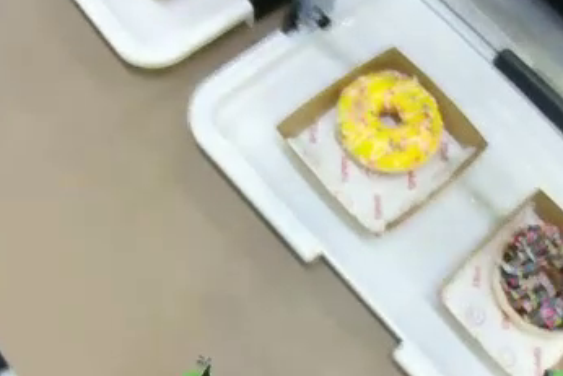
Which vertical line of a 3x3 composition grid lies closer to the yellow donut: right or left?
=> Right
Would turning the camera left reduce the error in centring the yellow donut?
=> No
